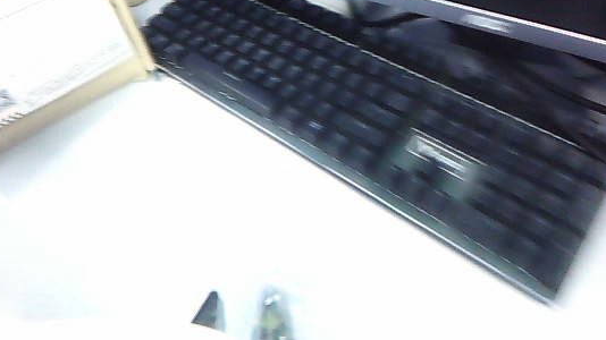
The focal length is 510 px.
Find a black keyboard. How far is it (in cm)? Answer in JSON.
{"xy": [504, 190], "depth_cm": 36.6}
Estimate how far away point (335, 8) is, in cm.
51.8
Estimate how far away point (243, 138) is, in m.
0.47
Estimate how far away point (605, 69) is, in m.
0.47
